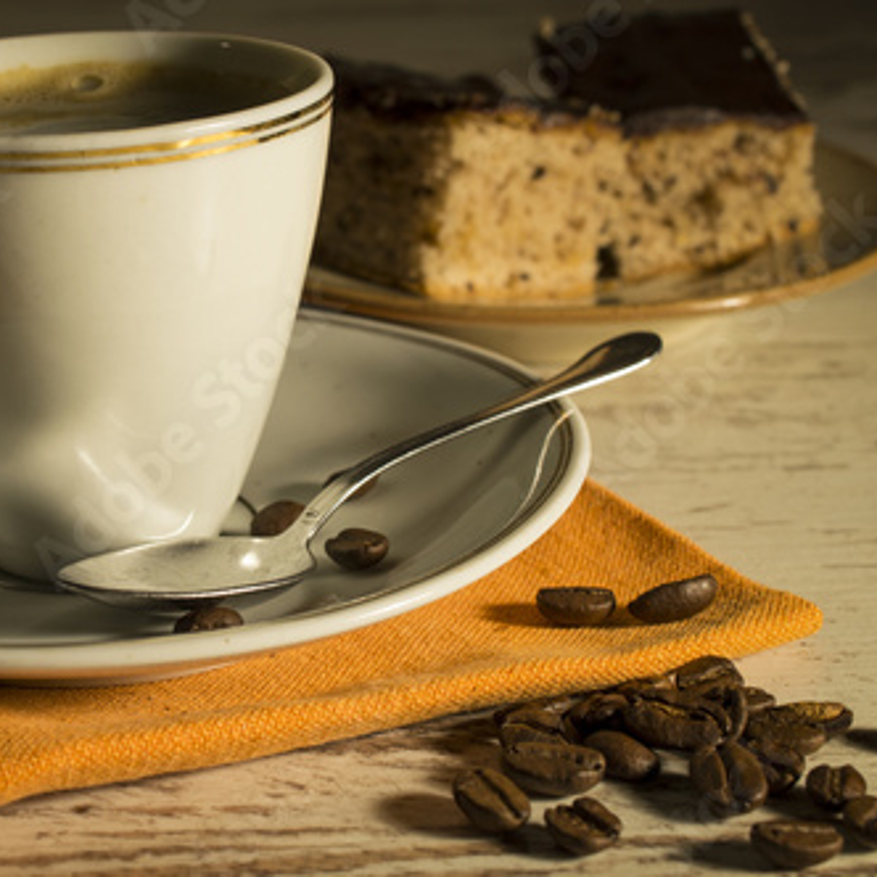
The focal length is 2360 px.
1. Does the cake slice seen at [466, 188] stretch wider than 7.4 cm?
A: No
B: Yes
A
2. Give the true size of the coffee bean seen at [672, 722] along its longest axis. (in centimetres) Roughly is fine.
1 cm.
